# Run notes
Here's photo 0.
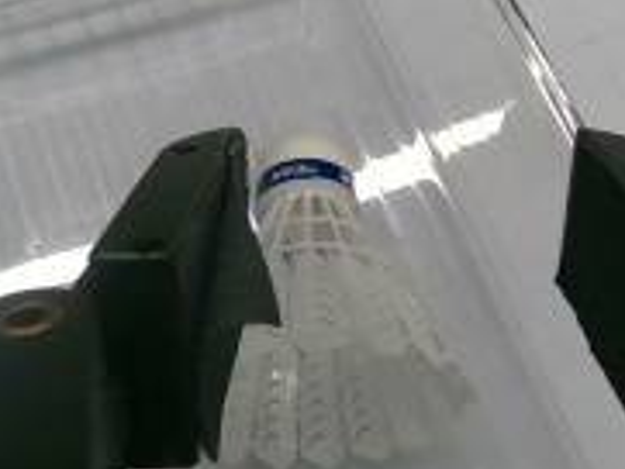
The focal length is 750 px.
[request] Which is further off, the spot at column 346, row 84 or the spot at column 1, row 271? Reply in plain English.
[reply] It would be the spot at column 346, row 84.
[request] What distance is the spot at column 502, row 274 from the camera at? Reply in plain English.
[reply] Around 28cm.
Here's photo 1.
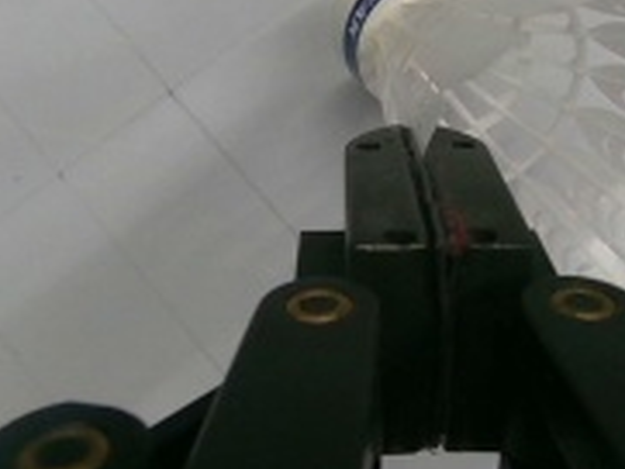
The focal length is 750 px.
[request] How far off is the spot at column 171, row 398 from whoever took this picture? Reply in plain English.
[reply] The camera is 19cm from the spot at column 171, row 398.
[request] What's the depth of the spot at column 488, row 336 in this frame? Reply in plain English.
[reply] 9cm or so.
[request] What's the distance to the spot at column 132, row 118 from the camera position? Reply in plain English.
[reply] Its depth is about 22cm.
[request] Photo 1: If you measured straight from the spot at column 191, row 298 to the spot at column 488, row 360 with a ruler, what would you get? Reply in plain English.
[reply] About 13cm, straight-line.
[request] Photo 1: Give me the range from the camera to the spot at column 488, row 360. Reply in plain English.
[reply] Maybe 9cm.
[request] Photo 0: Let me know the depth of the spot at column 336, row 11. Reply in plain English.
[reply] About 32cm from the camera.
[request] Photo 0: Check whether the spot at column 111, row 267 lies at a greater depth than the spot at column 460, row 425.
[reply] No
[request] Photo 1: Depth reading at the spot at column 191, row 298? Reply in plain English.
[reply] The camera is 20cm from the spot at column 191, row 298.
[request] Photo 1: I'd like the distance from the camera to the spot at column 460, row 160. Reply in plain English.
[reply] Around 12cm.
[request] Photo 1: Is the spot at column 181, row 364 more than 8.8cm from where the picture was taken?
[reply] Yes
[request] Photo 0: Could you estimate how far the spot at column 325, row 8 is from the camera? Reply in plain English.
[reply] The camera is 32cm from the spot at column 325, row 8.
